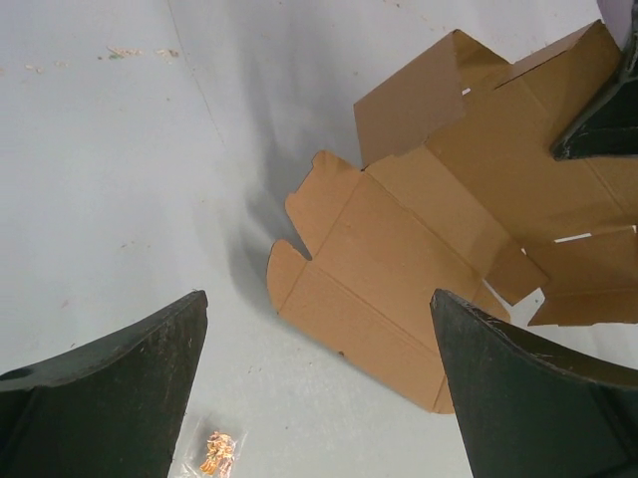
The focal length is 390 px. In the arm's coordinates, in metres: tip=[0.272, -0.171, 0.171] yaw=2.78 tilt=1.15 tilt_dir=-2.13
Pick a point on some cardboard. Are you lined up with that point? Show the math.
Cardboard: pixel (460, 204)
Spot straight below the gripper: (235, 318)
Gap right in the picture ≈ 0.190 m
Gap up in the picture ≈ 0.103 m
Picture right, in the arm's axes = (cos(yaw), sin(yaw)) = (cos(2.78), sin(2.78)) = (-0.935, 0.354)
Picture up, in the arm's axes = (-sin(yaw), cos(yaw)) = (-0.354, -0.935)
Move = gap right × picture right + gap up × picture up = 0.190 × (-0.935, 0.354) + 0.103 × (-0.354, -0.935) = (-0.214, -0.029) m
New position = tip + move = (0.272, -0.171) + (-0.214, -0.029) = (0.058, -0.200) m
Length of the move = √((-0.214)² + (-0.029)²) = 0.216 m
Lined up (within 0.02 m)? 0.216 ≥ 0.02, so no
